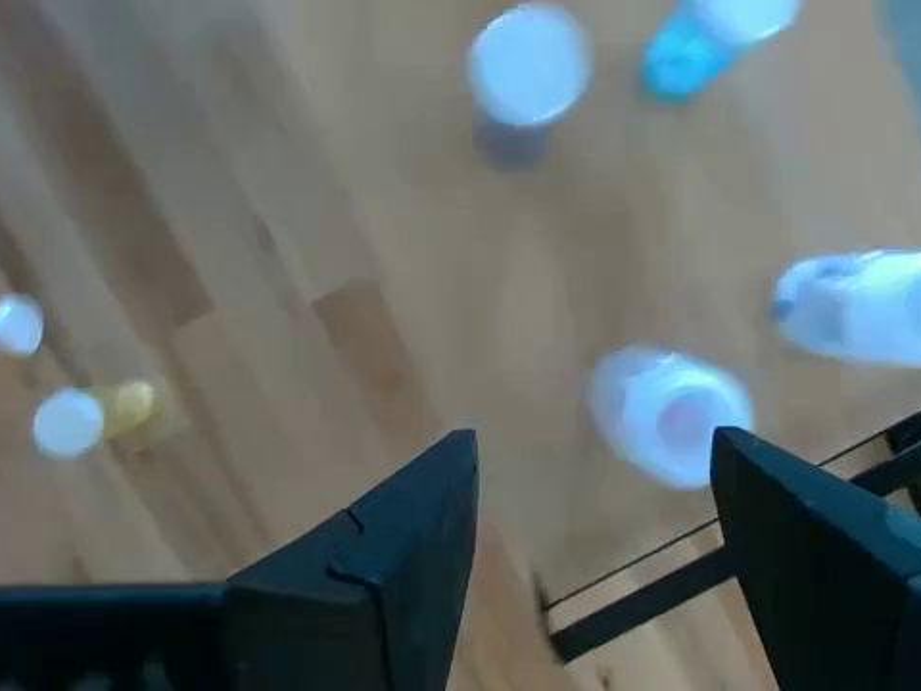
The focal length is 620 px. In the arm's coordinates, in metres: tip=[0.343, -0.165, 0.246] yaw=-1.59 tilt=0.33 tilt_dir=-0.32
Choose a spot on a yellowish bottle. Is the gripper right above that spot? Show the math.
Yellowish bottle: pixel (83, 415)
Spot straight below the gripper: (544, 385)
Offset right in the picture ≈ -0.200 m
Offset up in the picture ≈ -0.021 m
Picture right, in the arm's axes = (cos(yaw), sin(yaw)) = (cos(-1.59), sin(-1.59)) = (-0.019, -1.000)
Picture up, in the arm's axes = (-sin(yaw), cos(yaw)) = (1.000, -0.019)
Move = offset right × picture right + offset up × picture up = -0.200 × (-0.019, -1.000) + (-0.021) × (1.000, -0.019) = (-0.017, 0.200) m
Target = tip + move = (0.343, -0.165) + (-0.017, 0.200) = (0.326, 0.035) m
Length of the move = √((-0.017)² + 0.200²) = 0.201 m
Lined up (within 0.02 m)? 0.201 ≥ 0.02, so no
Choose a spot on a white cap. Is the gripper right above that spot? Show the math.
White cap: pixel (530, 60)
Spot straight below the gripper: (544, 385)
Offset right in the picture ≈ -0.010 m
Offset up in the picture ≈ 0.084 m
Picture right, in the arm's axes = (cos(yaw), sin(yaw)) = (cos(-1.59), sin(-1.59)) = (-0.019, -1.000)
Picture up, in the arm's axes = (-sin(yaw), cos(yaw)) = (1.000, -0.019)
Move = offset right × picture right + offset up × picture up = -0.010 × (-0.019, -1.000) + 0.084 × (1.000, -0.019) = (0.084, 0.008) m
Target = tip + move = (0.343, -0.165) + (0.084, 0.008) = (0.427, -0.157) m
Length of the move = √(0.084² + 0.008²) = 0.084 m
Lined up (within 0.02 m)? 0.084 ≥ 0.02, so no
